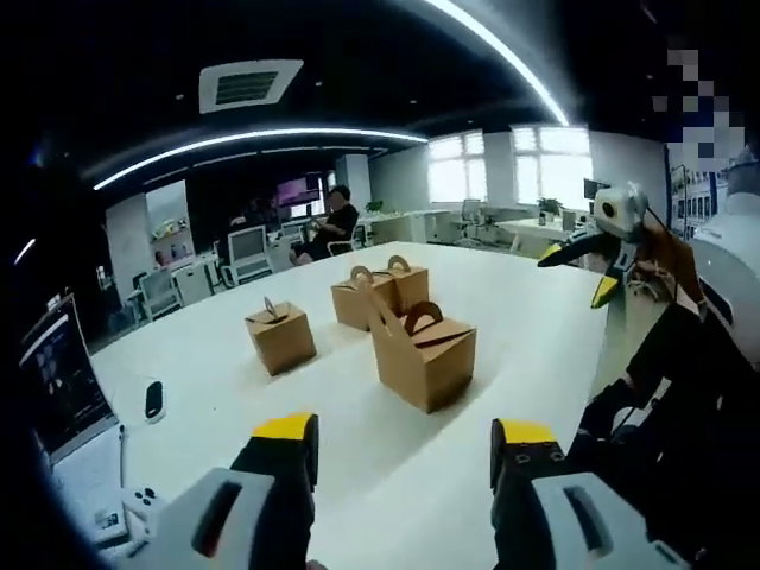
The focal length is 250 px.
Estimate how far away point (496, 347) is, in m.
0.40
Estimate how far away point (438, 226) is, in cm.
479.0
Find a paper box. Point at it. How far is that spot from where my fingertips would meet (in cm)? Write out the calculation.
Where the fingertips would meet: at (393, 400), depth ≈ 12.4 cm
Paper box: at (349, 302), depth ≈ 49.4 cm
Ahead = object depth − fingertip depth = 49.4 − 12.4 = 37.0 cm
Right of the fingertips ≈ -9.4 cm
Down from the fingertips ≈ -5.4 cm
Distance = √(ahead² + right² + down²) = √(37.0² + (-9.4)² + (-5.4)²) = 38.6 cm
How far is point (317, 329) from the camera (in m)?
0.52
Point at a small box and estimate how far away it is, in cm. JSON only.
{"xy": [412, 287], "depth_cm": 55.6}
